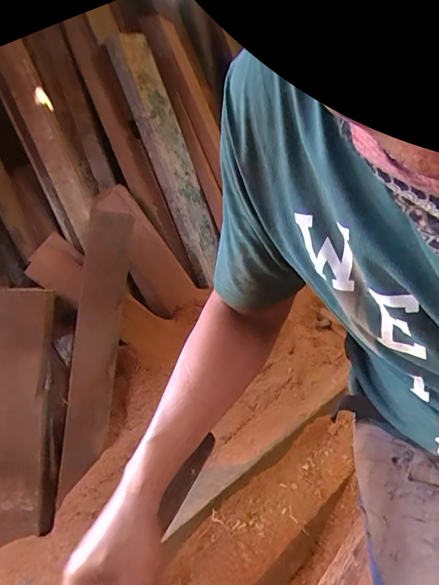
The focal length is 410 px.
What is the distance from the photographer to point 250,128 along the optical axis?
294 mm

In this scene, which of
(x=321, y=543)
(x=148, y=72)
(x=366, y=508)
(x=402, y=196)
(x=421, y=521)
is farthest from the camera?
(x=148, y=72)

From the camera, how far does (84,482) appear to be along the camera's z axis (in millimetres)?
1028

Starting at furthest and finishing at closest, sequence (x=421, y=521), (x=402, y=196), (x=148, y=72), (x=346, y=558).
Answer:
(x=148, y=72) → (x=346, y=558) → (x=421, y=521) → (x=402, y=196)

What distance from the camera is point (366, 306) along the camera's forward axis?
300 mm

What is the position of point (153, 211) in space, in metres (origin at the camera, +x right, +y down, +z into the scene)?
(-0.190, -0.234, 1.173)

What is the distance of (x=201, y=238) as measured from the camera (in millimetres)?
1205

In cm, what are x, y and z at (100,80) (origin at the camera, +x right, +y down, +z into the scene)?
(-32.4, -57.8, 111.0)

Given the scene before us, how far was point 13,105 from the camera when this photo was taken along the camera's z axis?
1079 mm

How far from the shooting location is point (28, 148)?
44.63 inches

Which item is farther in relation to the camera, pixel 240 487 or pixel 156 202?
pixel 156 202

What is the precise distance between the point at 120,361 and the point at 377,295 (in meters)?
0.912

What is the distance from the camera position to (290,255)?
0.344m

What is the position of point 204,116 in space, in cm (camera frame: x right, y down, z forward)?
(-4.6, -54.4, 125.9)

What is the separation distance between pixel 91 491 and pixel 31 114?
39.30 inches

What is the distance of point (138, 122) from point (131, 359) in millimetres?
650

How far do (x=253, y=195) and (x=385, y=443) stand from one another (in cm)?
33.0

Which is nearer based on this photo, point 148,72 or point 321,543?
point 321,543

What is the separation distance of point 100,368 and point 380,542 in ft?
2.709

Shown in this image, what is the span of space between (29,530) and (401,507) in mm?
981

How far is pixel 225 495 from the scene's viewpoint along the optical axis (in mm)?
789

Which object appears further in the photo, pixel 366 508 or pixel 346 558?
pixel 346 558

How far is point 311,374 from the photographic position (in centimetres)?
115.4
